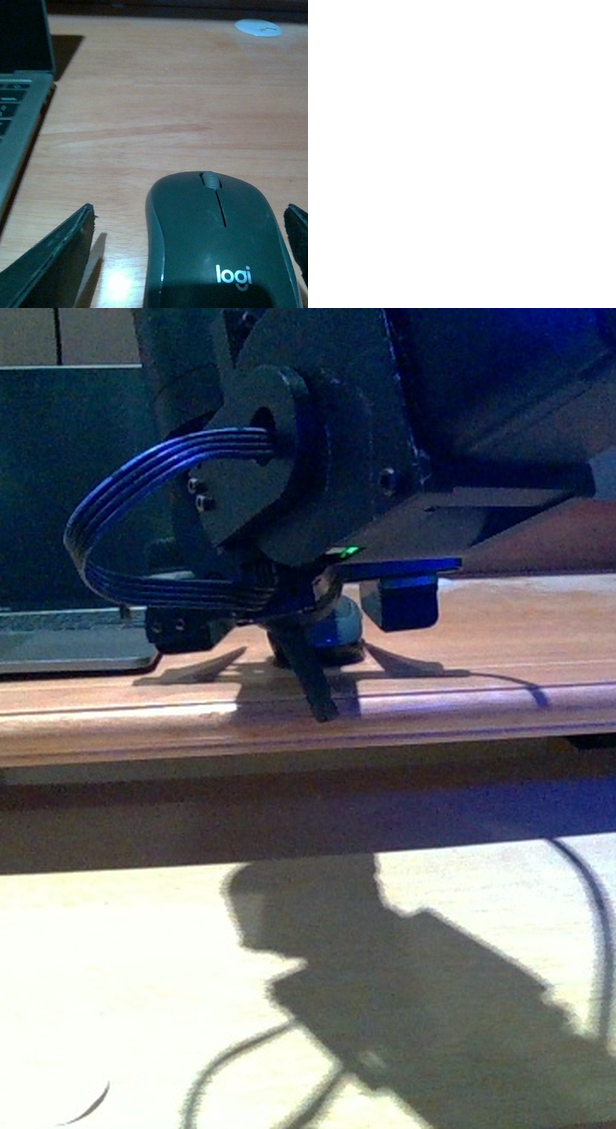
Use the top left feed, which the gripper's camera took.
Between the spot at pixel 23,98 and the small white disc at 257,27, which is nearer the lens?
That would be the spot at pixel 23,98.

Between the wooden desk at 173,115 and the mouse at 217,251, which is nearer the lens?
That would be the mouse.

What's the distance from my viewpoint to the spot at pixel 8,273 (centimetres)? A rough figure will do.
The camera is 7 cm from the spot at pixel 8,273.

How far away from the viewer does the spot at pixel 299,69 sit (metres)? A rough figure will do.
About 0.28 m from the camera.

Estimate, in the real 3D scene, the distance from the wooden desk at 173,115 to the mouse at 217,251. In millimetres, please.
They're about 135 mm apart.

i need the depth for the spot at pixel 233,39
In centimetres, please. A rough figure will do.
Estimated at 34 cm.

